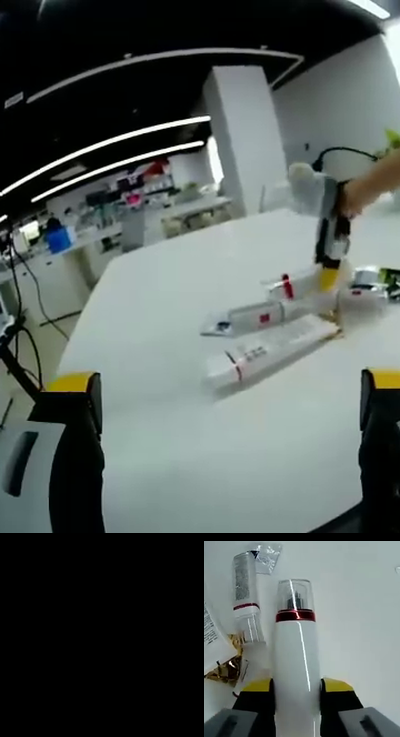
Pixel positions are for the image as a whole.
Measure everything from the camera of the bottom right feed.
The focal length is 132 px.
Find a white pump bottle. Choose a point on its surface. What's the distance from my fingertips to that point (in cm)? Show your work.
Where the fingertips would meet: pixel (309, 675), depth: about 12.8 cm
White pump bottle: pixel (296, 677), depth: about 9.0 cm
Ahead = object depth - fingertip depth = 9.0 - 12.8 = -3.8 cm
Right of the fingertips: about -1.3 cm
Down from the fingertips: about -1.4 cm
Distance = sqrt(ahead^2 + right^2 + down^2) = sqrt((-3.8)^2 + (-1.3)^2 + (-1.4)^2) = 4.3 cm
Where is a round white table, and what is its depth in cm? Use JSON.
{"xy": [368, 578], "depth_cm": 18.2}
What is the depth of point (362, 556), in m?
0.195
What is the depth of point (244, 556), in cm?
14.5
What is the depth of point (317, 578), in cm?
17.5
